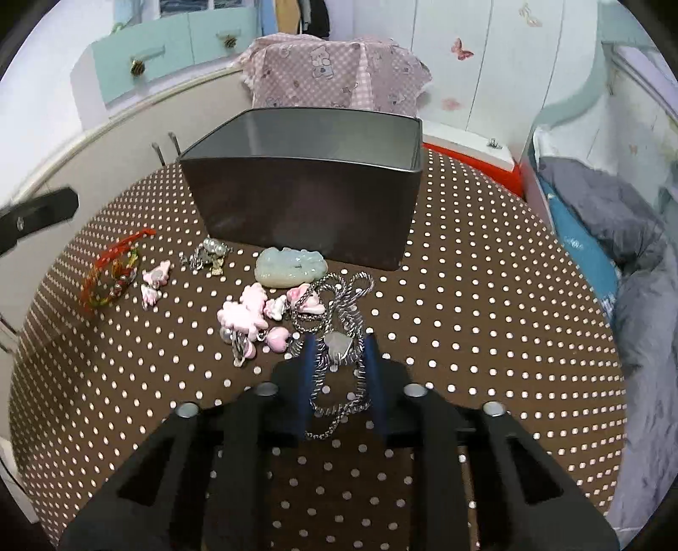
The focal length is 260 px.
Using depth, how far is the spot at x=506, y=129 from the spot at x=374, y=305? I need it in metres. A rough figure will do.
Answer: They're about 1.57 m apart.
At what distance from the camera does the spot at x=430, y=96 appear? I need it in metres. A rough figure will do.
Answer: The depth is 1.15 m.
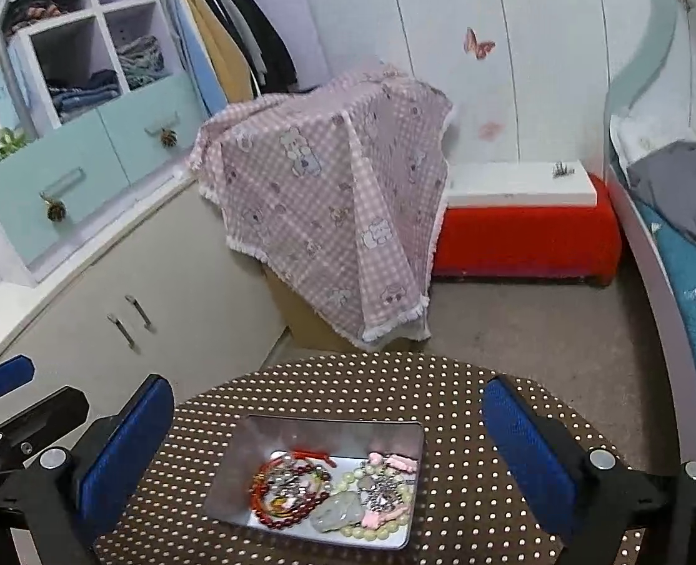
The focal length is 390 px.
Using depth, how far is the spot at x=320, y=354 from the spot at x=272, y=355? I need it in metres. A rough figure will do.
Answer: They're about 0.17 m apart.
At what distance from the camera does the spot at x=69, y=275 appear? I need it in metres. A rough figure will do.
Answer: The depth is 0.67 m.
